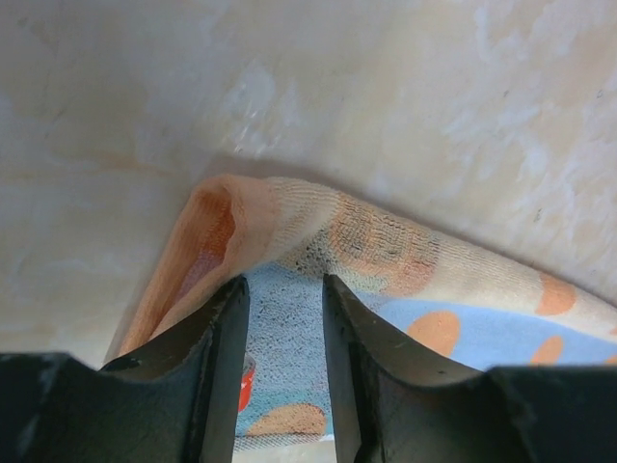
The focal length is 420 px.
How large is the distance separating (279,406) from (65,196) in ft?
0.427

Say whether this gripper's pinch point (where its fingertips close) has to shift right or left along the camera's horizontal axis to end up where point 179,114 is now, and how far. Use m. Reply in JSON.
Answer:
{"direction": "left", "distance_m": 0.027}

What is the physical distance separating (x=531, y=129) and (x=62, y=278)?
0.194 metres

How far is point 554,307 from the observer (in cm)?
27.5

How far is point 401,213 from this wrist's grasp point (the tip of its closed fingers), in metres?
0.061

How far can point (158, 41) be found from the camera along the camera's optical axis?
0.103 metres

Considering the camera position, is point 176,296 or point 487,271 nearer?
point 176,296

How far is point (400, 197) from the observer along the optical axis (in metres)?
0.170

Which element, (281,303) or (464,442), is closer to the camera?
(464,442)

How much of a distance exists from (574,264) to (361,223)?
7.42 inches

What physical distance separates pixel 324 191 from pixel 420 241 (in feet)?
0.189

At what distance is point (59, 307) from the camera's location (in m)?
0.124

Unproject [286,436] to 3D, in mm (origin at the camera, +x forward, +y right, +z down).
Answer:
(204, -11, 101)

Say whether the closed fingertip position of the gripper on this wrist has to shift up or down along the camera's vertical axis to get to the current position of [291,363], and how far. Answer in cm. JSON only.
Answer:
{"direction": "down", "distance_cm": 3.7}

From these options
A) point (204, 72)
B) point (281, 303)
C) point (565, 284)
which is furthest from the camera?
point (565, 284)

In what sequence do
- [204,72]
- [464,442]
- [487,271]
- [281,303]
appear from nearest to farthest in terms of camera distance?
[464,442] → [204,72] → [281,303] → [487,271]

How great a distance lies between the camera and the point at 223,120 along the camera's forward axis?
12.1 centimetres

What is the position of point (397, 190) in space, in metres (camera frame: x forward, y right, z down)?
(0.168, 0.035, -0.016)

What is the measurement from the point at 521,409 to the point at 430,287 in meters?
0.165

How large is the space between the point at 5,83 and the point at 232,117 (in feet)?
0.186

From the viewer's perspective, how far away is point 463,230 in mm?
200

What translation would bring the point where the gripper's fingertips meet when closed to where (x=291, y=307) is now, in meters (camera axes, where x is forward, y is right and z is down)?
(0.013, 0.003, 0.010)

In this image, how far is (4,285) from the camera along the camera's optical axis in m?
0.113

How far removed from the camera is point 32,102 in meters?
0.096

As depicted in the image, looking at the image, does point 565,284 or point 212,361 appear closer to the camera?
point 212,361

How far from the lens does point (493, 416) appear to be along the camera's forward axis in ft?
0.128

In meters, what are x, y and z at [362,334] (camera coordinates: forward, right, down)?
(0.092, 0.012, 0.022)
